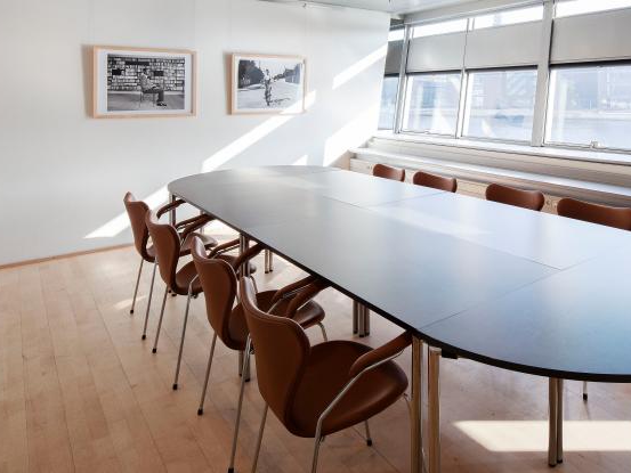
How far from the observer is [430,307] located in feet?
5.22

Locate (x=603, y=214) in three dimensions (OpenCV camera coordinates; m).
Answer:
(1.63, -0.12, 2.87)

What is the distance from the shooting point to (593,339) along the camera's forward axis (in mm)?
1375

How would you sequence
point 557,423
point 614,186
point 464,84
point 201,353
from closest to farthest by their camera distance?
point 557,423 → point 201,353 → point 614,186 → point 464,84

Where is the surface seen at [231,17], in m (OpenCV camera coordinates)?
(-0.86, -2.25, 5.27)

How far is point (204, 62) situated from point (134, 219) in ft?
8.77

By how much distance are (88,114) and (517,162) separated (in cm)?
411

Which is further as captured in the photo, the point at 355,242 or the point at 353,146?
the point at 353,146

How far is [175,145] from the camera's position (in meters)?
5.18

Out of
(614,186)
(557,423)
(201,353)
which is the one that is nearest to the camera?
(557,423)

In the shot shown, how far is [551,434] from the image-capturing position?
203 centimetres

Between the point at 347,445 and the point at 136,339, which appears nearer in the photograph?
the point at 347,445

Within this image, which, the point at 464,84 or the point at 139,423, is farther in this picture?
the point at 464,84

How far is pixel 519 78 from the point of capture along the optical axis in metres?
5.57

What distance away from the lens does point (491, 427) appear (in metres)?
2.28

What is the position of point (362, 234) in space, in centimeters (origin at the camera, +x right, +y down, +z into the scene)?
(22, -1, 242)

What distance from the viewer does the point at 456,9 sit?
6094mm

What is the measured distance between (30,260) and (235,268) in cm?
300

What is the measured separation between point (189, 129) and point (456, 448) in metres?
4.13

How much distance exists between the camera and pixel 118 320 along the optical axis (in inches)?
134

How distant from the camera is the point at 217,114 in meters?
5.40

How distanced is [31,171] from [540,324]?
4311mm

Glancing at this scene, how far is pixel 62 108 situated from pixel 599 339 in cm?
448
